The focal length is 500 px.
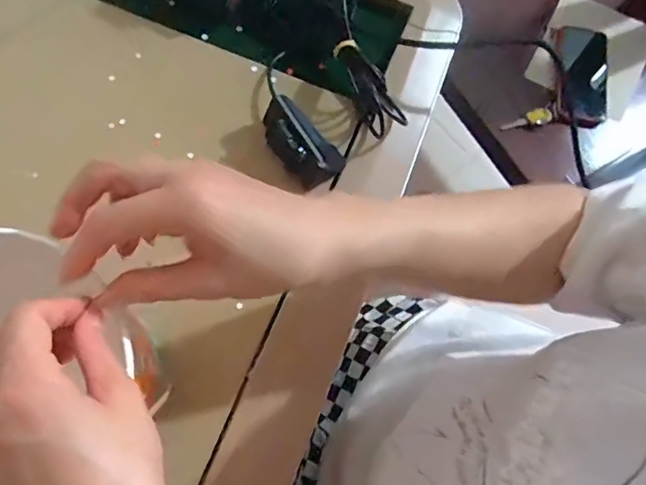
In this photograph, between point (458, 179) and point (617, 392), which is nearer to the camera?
point (617, 392)

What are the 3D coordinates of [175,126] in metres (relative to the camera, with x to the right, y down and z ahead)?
(-0.129, -0.101, 0.426)

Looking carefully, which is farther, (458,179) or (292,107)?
(458,179)

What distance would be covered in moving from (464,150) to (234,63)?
0.83 metres

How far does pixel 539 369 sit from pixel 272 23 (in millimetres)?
352

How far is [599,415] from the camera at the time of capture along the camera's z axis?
25.4 cm

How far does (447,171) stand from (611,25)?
423 mm

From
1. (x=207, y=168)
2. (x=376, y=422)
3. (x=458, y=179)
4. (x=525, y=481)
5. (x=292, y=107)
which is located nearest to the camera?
(x=207, y=168)

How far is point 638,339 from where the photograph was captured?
0.857ft

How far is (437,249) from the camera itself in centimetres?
28.5

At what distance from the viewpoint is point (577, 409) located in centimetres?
26.6

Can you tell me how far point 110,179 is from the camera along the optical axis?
22.8 centimetres

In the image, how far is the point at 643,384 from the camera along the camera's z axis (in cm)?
24.4

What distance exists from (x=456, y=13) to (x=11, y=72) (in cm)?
40.9

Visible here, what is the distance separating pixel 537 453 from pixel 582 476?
30mm

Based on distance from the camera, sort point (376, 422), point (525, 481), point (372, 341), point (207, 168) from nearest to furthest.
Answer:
point (207, 168), point (525, 481), point (376, 422), point (372, 341)

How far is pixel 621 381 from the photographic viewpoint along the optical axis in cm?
25.4

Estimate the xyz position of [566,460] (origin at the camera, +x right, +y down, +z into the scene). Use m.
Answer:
(0.118, 0.106, 0.254)

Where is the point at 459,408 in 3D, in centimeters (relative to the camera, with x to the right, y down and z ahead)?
(9.6, 11.8, 36.7)

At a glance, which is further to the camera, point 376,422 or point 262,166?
point 376,422

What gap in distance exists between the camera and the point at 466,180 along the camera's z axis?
120.5cm

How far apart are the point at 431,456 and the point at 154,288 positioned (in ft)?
0.79

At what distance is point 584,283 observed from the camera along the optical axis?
0.32 meters
